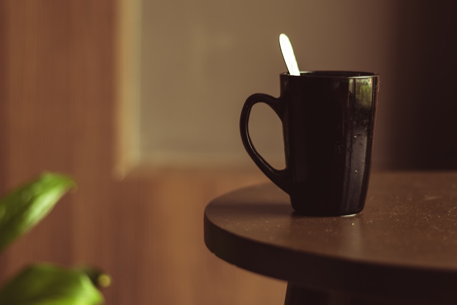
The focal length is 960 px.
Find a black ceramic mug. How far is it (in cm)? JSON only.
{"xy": [321, 140], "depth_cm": 75.3}
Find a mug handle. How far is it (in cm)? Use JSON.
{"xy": [247, 141], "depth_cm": 79.3}
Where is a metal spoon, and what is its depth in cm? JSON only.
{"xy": [289, 55], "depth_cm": 79.3}
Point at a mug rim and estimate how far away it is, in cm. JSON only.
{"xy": [333, 74], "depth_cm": 80.5}
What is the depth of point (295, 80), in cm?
75.1
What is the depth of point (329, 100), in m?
0.74
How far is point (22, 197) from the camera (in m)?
0.99
